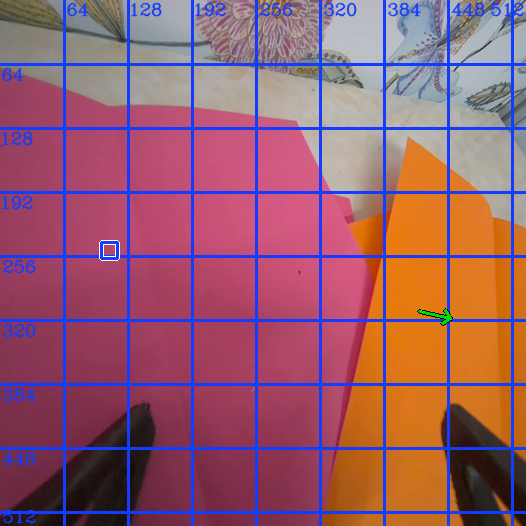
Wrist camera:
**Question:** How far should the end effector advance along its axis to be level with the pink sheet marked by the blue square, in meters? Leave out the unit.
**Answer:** 0.038

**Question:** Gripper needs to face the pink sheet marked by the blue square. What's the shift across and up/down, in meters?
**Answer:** 0.071 left, then 0.040 up

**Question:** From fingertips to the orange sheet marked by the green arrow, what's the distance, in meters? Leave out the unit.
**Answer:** 0.109

